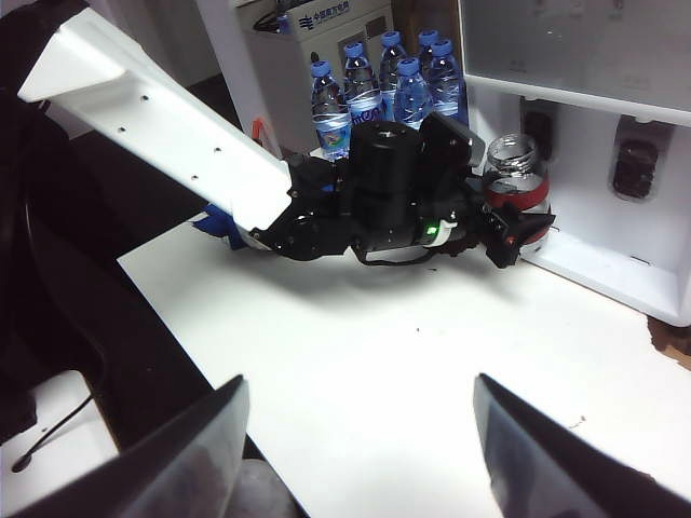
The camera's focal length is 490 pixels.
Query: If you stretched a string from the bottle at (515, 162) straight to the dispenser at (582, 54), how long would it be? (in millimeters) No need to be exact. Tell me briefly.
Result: Around 112 mm.
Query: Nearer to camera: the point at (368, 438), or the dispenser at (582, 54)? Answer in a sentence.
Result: That's the dispenser at (582, 54).
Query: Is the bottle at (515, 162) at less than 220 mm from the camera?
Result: No.
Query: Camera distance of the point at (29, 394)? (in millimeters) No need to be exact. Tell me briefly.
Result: Around 576 mm.
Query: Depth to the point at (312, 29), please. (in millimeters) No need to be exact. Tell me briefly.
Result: Roughly 1733 mm.
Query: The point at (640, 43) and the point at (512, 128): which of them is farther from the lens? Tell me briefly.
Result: Farther: the point at (512, 128)
